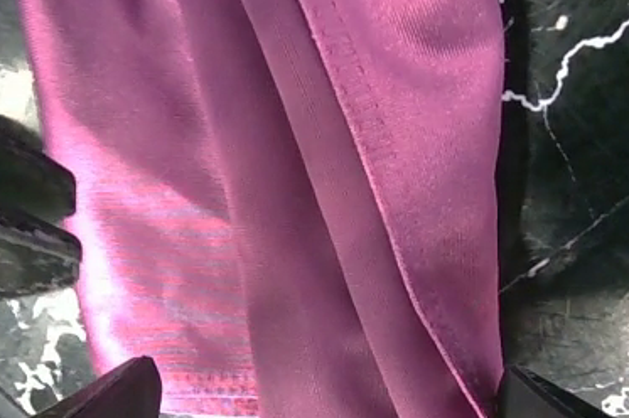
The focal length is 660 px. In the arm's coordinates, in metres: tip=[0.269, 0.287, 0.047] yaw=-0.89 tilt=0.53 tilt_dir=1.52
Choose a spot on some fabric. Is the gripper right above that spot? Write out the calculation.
Fabric: pixel (267, 58)
Going straight down, the gripper lands at: (321, 379)
Gap right in the picture ~ -0.013 m
Gap up in the picture ~ 0.067 m
Picture right, in the arm's axes = (cos(yaw), sin(yaw)) = (cos(-0.89), sin(-0.89)) = (0.629, -0.777)
Picture up, in the arm's axes = (-sin(yaw), cos(yaw)) = (0.777, 0.629)
Move = gap right * picture right + gap up * picture up = -0.013 * (0.629, -0.777) + 0.067 * (0.777, 0.629) = (0.044, 0.052) m
Goal = tip + move = (0.269, 0.287) + (0.044, 0.052) = (0.313, 0.339) m
Length of the move = sqrt(0.044**2 + 0.052**2) = 0.068 m
Lined up (within 0.02 m)? 0.068 >= 0.02, so no
